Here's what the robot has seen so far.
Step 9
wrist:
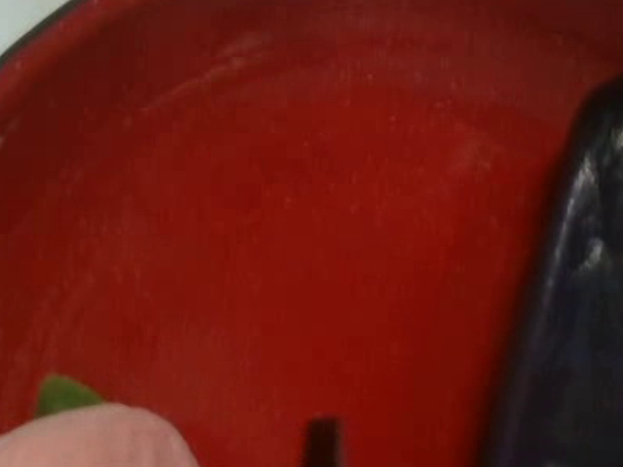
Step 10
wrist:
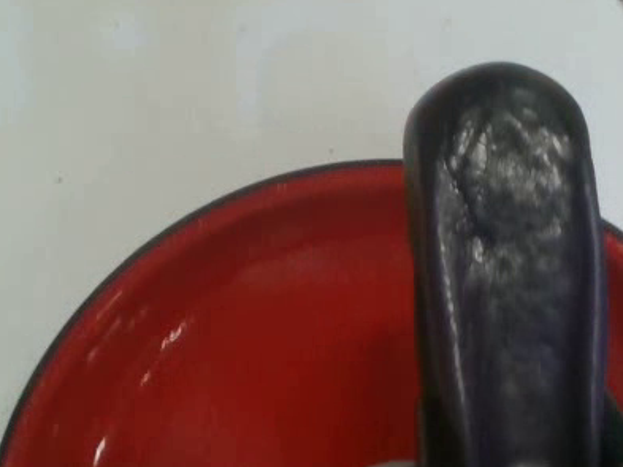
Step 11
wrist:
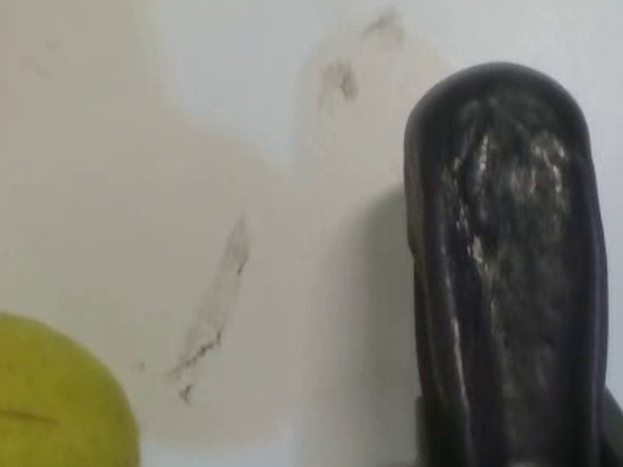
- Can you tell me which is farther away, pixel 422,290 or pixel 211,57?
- Pixel 211,57
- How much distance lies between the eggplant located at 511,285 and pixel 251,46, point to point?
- 13 centimeters
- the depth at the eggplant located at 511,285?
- 16 centimeters
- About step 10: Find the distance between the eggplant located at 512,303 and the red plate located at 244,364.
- 18 centimeters
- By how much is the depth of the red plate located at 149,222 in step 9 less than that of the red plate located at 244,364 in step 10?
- 9 centimeters
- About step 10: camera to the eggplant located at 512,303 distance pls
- 16 centimeters
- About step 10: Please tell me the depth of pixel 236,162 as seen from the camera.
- 36 centimeters
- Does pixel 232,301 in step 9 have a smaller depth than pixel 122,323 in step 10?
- Yep
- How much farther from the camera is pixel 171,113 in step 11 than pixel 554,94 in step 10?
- 9 centimeters
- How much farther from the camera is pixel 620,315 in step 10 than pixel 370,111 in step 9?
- 6 centimeters
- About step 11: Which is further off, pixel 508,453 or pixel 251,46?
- Pixel 251,46
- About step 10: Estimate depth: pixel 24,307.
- 36 centimeters
